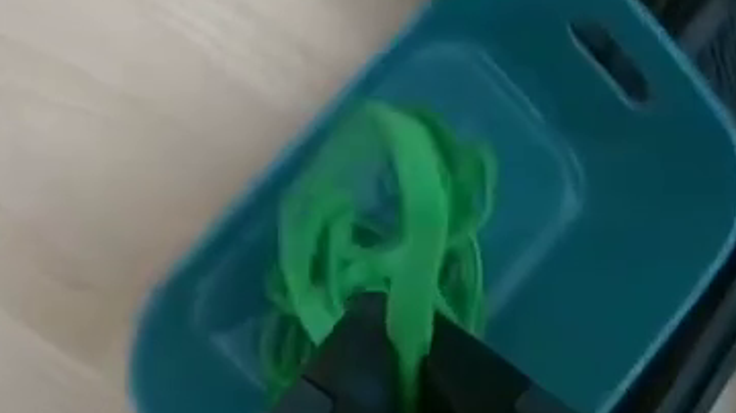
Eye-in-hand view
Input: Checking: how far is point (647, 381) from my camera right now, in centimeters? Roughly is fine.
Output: Roughly 23 centimeters from the viewpoint.
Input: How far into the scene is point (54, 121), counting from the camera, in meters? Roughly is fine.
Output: That's 0.19 meters.
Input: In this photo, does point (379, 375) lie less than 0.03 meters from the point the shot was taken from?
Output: no
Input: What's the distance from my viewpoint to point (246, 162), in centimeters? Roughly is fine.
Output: Somewhere near 20 centimeters.
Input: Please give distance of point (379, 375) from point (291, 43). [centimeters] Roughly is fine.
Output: About 15 centimeters.
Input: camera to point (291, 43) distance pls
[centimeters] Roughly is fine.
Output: That's 20 centimeters.
